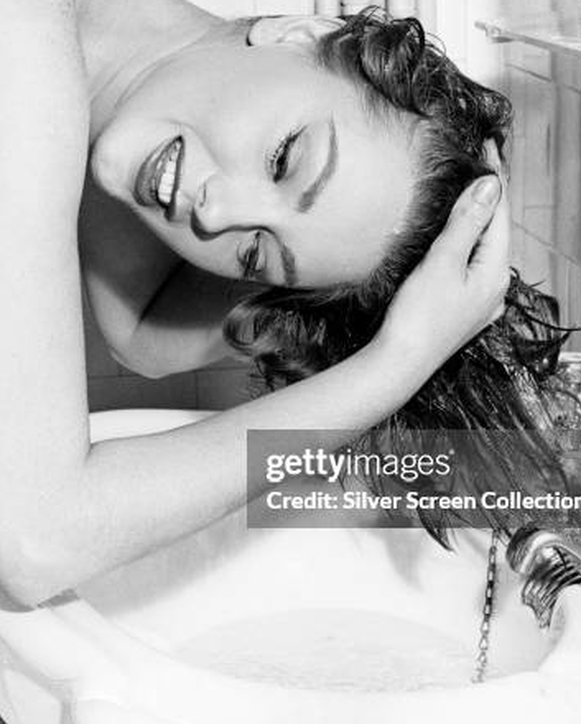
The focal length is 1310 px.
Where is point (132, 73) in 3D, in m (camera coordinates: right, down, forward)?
(-0.14, -0.25, 1.13)

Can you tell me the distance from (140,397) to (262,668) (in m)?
0.94

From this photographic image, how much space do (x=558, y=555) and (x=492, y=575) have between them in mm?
279

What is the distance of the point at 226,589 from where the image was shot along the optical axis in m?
1.32

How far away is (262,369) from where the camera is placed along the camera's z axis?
129cm

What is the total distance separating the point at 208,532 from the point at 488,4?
3.58ft

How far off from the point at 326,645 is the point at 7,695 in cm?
32

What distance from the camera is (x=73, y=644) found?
944 millimetres

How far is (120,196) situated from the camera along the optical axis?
3.53 feet

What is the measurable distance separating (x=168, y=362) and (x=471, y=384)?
377 mm

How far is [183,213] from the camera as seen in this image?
3.43 feet

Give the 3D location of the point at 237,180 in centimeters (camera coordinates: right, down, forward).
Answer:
(-4, -14, 101)

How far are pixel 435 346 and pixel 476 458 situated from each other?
20 cm

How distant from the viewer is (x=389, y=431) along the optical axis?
4.03ft

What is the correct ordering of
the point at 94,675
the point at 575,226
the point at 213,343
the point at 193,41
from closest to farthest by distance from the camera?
the point at 94,675 < the point at 193,41 < the point at 213,343 < the point at 575,226

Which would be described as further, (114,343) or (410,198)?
(114,343)

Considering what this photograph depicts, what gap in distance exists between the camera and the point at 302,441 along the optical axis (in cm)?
101

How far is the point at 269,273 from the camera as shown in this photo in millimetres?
1070

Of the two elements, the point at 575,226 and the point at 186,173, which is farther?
the point at 575,226

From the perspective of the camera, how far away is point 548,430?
1.22 meters

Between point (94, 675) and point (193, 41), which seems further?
point (193, 41)

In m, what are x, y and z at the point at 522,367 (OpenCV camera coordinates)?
(0.22, 0.01, 1.22)

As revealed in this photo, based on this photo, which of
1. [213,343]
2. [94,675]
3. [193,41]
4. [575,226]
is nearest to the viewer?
[94,675]
